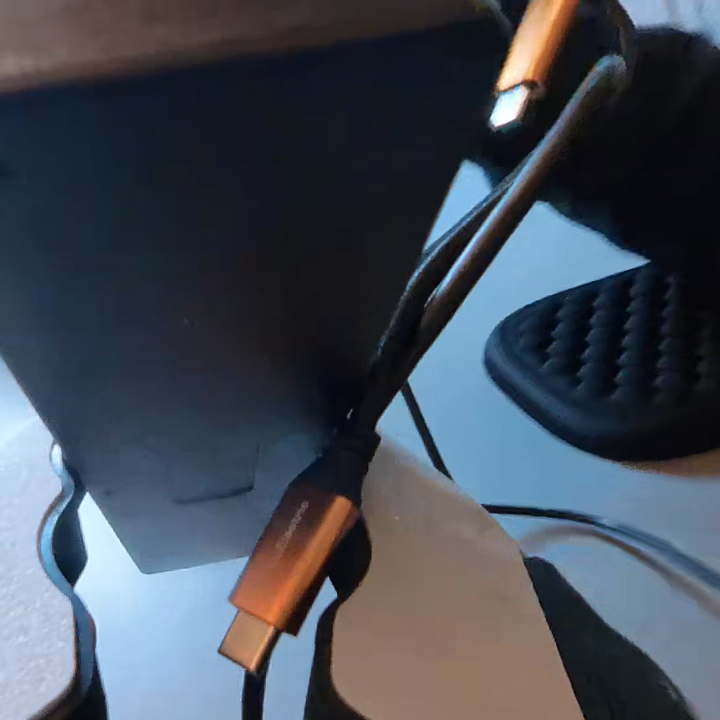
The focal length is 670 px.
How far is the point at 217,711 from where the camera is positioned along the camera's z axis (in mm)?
231

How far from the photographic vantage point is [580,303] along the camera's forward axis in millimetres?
415

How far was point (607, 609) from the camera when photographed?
10.68 inches

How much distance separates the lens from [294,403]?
9.6cm

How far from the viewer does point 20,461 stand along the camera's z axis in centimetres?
9.9

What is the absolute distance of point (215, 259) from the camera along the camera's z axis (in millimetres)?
68

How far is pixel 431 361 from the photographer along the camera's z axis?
0.415 metres

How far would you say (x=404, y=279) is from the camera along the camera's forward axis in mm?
79

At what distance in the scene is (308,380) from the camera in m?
0.092
